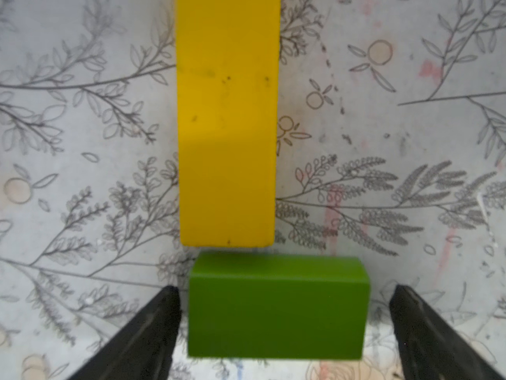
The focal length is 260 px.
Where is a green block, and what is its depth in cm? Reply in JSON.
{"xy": [270, 306], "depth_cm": 8.5}
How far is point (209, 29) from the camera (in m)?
0.074
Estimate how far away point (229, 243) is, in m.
0.082
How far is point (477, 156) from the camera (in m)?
0.099
